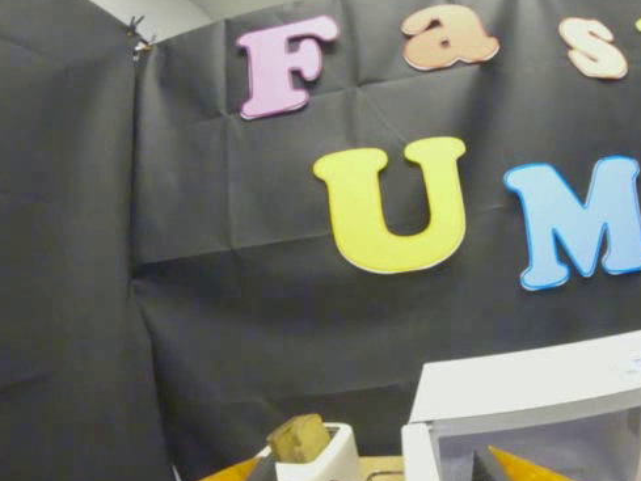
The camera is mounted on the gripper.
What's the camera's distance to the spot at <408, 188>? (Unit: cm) 94.5
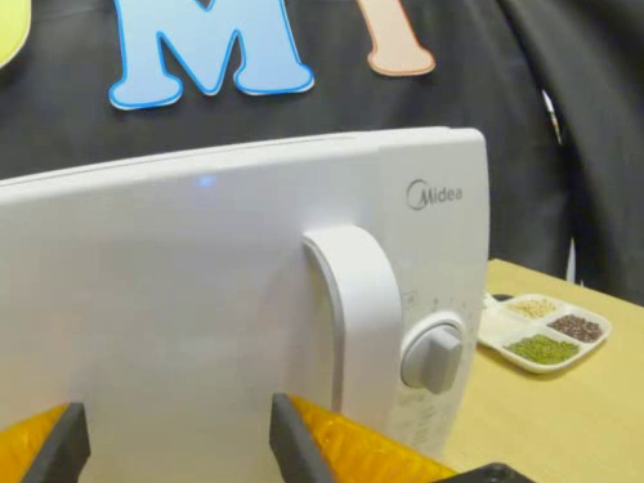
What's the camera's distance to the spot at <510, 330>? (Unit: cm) 46.5
